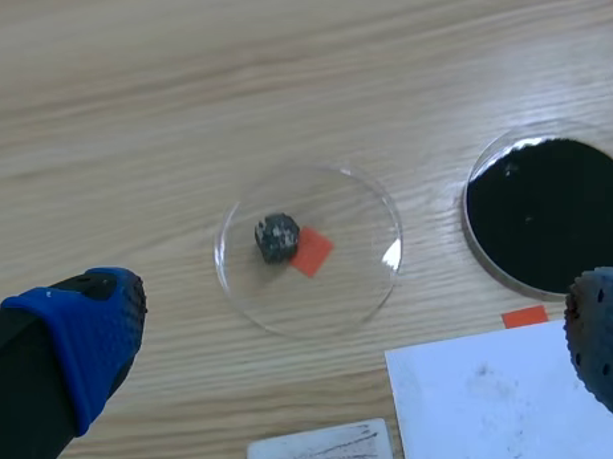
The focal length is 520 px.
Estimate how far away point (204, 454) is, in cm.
24.1
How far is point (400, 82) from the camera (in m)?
0.282
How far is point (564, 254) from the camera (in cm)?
24.4
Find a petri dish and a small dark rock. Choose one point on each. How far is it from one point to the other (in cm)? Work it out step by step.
Petri dish: pixel (308, 251), depth ≈ 26.2 cm
Small dark rock: pixel (277, 236), depth ≈ 24.1 cm
Offset in the image plane ≈ 1.5 cm
Depth offset = 26.2 - 24.1 = 2.1 cm
Total distance = sqrt(offset in the image plane^2 + depth offset^2) = sqrt(1.5^2 + 2.1^2) = 2.6 cm
